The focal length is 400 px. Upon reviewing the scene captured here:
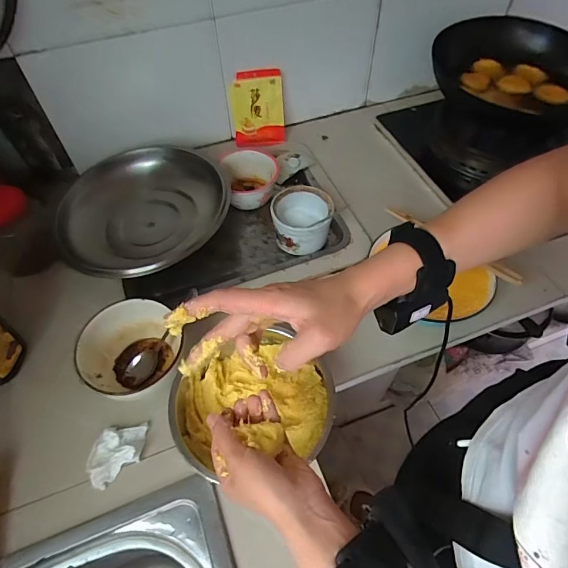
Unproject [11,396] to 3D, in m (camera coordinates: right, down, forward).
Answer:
(-0.393, 0.163, 0.582)

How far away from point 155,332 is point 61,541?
271 millimetres

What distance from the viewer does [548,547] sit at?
0.231m

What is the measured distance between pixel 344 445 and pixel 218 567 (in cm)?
82.0

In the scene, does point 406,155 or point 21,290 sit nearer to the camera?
point 21,290

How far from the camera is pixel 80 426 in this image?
54.3 centimetres

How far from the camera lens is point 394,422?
4.129ft

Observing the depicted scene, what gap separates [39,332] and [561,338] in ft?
5.082

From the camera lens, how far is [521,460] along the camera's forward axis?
27.4 centimetres

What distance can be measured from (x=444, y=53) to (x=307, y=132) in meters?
0.316

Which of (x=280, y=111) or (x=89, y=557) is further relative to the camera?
(x=280, y=111)

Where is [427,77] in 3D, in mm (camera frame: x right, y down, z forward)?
(352, -507, 991)

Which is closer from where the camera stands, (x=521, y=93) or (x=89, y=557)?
(x=89, y=557)

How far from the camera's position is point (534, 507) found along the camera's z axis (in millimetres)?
237

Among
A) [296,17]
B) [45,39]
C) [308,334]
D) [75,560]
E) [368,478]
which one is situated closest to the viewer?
[308,334]

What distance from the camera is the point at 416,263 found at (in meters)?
0.325

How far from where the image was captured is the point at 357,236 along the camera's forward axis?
0.720m

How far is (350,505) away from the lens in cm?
110.9

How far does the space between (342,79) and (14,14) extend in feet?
2.103

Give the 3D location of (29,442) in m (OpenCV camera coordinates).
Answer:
(-0.340, 0.211, 0.540)

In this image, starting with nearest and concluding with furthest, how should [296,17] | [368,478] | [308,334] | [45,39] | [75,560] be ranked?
[308,334] < [75,560] < [45,39] < [296,17] < [368,478]

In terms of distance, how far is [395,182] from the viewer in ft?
2.762

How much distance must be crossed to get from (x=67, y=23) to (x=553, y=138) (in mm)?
895
